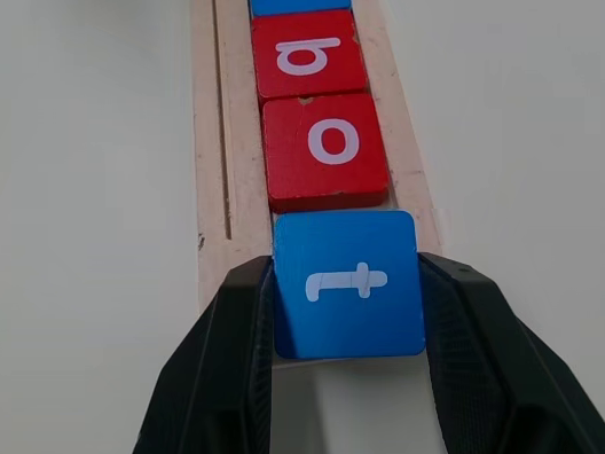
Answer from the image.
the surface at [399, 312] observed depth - 9.0 centimetres.
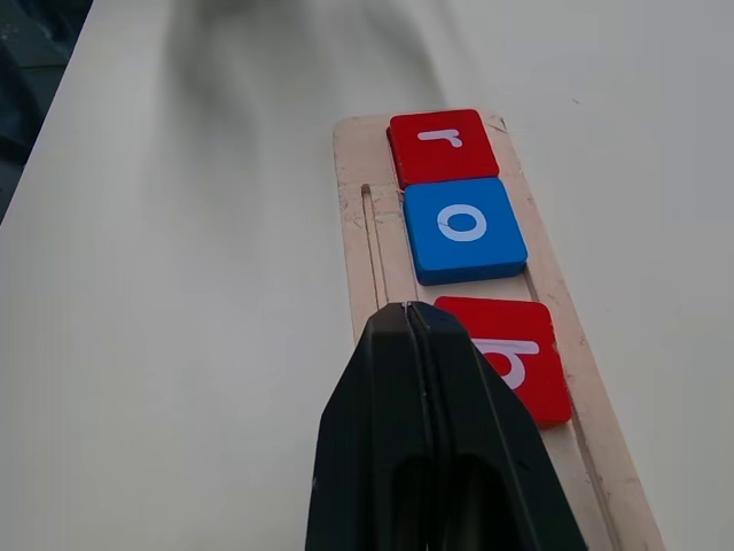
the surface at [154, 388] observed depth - 12.2 centimetres.
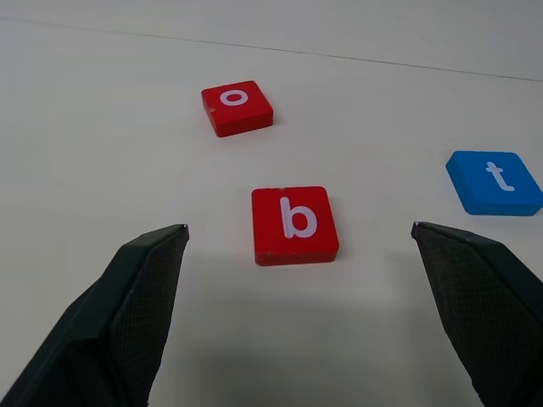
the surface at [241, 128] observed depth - 16.8 centimetres.
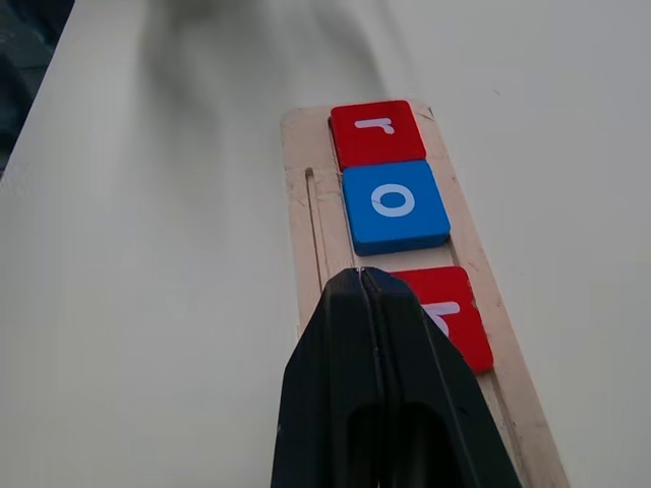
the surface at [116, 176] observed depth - 15.7 centimetres.
